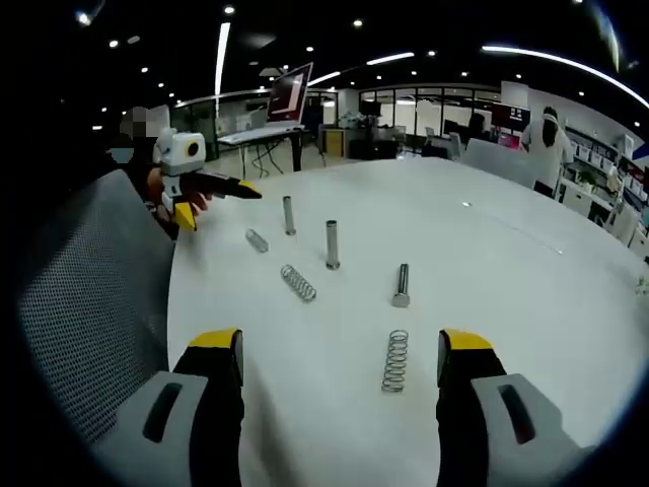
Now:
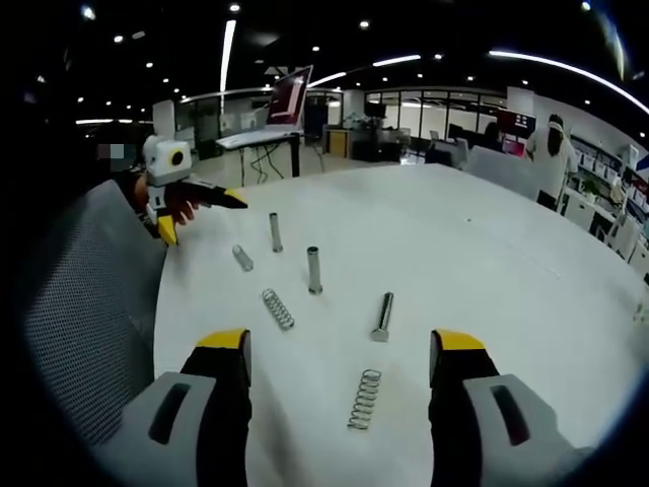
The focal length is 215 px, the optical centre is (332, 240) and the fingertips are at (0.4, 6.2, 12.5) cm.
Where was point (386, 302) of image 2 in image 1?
[403, 271]
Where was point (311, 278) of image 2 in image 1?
[329, 252]
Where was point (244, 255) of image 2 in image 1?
[259, 237]
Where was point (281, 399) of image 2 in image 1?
[305, 369]
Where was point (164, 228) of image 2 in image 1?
[182, 214]
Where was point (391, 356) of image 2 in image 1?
[414, 319]
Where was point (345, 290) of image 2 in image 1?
[361, 264]
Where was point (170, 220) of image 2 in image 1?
[188, 206]
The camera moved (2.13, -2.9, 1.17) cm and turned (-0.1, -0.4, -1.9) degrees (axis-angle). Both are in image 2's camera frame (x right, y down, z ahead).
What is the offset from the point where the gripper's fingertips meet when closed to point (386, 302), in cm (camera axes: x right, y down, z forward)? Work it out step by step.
Match in image 1: (403, 271)
Lens distortion: small
Without the rotation = (403, 271) rotated by (0.1, 0.4, 1.9) degrees = (404, 273)
Parallax in y = 273 - 302 = -29 px
Pixels from centre = 273 - 240 = 33 px
Depth = (focal length × move down - pixels from centre × move ahead) / parallax = (215 × (-2.9) - 33 × 1.17) / (-29) = (-623.5 - 38.61) / (-29) = -662.11 / (-29) = 22.8 cm
Right of the camera ≈ 6.0 cm
Down from the camera ≈ 6.9 cm
From the fingertips = (right, down, depth) - fingertips = (6.0, 6.9, 22.8) - (0.4, 6.2, 12.5) = (5.6, 0.7, 10.3) cm
Would closing now pinch that exact spot? no
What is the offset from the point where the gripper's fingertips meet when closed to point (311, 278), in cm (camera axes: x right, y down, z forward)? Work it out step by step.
Match in image 1: (329, 252)
Lens distortion: small
Without the rotation = (329, 252) rotated by (0.1, 0.4, 1.9) degrees = (330, 252)
Parallax in y = 252 - 278 = -26 px
Pixels from centre = 252 - 240 = 12 px
Depth = (focal length × move down - pixels from centre × move ahead) / parallax = (215 × (-2.9) - 12 × 1.17) / (-26) = (-623.5 - 14.04) / (-26) = -637.54 / (-26) = 24.5 cm
Right of the camera = (x - centre x) × depth / focal length = (311 - 332) × 24.5 / 215 = -2.4 cm
Down from the camera = (y - centre y) × depth / focal length = (278 - 240) × 24.5 / 215 = 4.3 cm
From the fingertips = (right, down, depth) - fingertips = (-2.4, 4.3, 24.5) - (0.4, 6.2, 12.5) = (-2.8, -1.9, 12.0) cm
Would closing now pinch that exact spot? no
